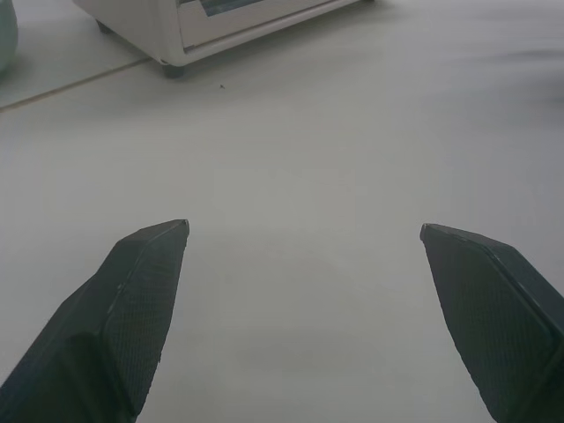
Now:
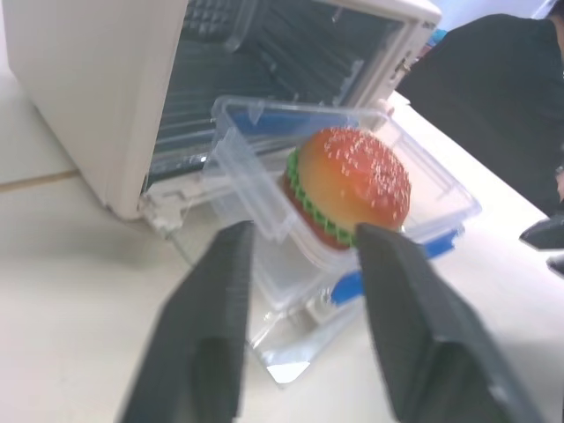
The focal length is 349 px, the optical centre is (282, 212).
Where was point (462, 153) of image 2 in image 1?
out of view
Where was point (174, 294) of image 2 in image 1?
on the gripper
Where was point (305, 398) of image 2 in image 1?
[392, 159]
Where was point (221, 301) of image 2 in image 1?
on the gripper
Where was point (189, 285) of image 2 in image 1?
on the gripper
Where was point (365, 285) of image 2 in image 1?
on the gripper
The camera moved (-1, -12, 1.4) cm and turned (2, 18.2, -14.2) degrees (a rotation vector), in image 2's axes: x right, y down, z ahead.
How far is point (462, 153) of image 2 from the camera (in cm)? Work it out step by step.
Same point in image 1: out of view, so can't triangulate
Depth: about 59.3 cm
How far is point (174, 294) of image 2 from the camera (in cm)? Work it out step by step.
Same point in image 1: it moves with the camera, so can't triangulate
Depth: about 7.1 cm
